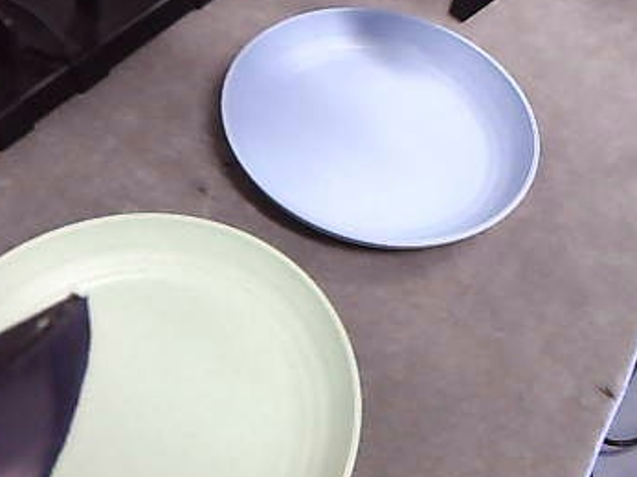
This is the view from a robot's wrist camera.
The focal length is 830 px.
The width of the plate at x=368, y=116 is 199 mm.
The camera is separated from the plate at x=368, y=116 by 540 mm.
